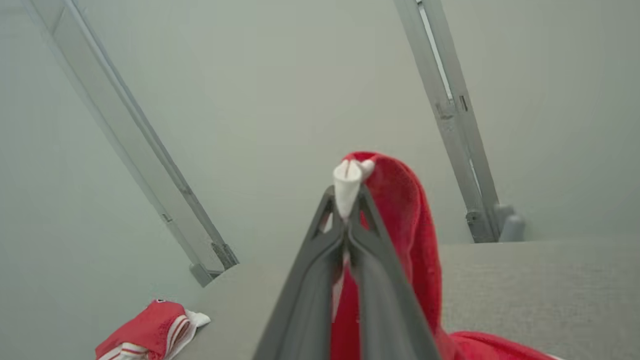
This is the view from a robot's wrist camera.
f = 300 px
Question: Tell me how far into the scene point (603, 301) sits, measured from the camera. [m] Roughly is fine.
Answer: Approximately 0.25 meters.

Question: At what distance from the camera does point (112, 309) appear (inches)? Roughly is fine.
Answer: About 38 inches.

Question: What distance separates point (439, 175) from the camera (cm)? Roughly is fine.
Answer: That's 68 centimeters.

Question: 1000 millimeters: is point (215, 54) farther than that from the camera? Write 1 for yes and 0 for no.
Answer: 0

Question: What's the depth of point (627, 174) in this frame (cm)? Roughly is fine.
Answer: 51 centimeters.

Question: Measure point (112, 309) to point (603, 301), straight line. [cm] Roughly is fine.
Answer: That's roughly 118 centimeters.

